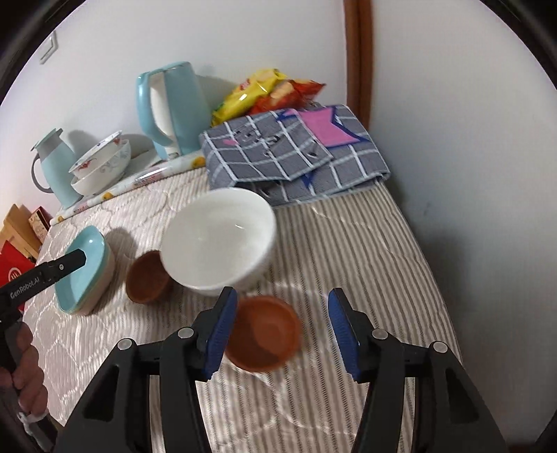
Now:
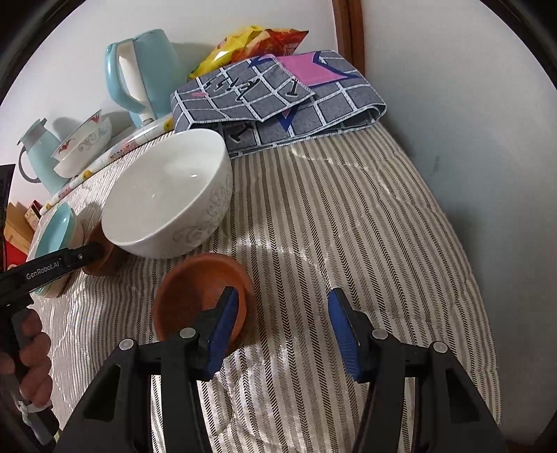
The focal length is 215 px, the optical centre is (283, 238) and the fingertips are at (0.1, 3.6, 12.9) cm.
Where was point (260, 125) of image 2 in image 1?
[287, 182]
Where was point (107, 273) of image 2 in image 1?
[156, 302]
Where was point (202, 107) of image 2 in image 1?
[237, 160]
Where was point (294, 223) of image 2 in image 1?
[318, 270]
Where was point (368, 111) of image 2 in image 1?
[375, 177]
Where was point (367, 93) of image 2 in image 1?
[375, 160]
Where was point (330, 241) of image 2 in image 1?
[344, 285]
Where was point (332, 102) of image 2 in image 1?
[346, 166]
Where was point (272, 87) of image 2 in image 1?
[296, 145]
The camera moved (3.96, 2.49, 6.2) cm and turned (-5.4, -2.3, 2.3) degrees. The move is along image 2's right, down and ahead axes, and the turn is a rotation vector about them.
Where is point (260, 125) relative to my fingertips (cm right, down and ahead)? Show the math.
Same point in image 1: (287, 182)
Lens distortion: too large to triangulate
Depth ≈ 22.9 cm
Right of the camera ≈ -2.8 cm
Down from the camera ≈ -13.4 cm
Offset = (right, down, depth) - fingertips = (-2.8, -13.4, 22.9) - (0.1, 3.6, 12.9) = (-2.9, -17.0, 10.0) cm
Between the fingers? no
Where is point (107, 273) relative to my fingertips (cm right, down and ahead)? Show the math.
Same point in image 1: (156, 302)
Lens distortion: too large to triangulate
Depth ≈ 15.8 cm
Right of the camera ≈ -17.5 cm
Down from the camera ≈ 3.5 cm
Offset = (right, down, depth) - fingertips = (-17.5, 3.5, 15.8) - (0.1, 3.6, 12.9) = (-17.6, -0.1, 2.9) cm
Between the fingers? no
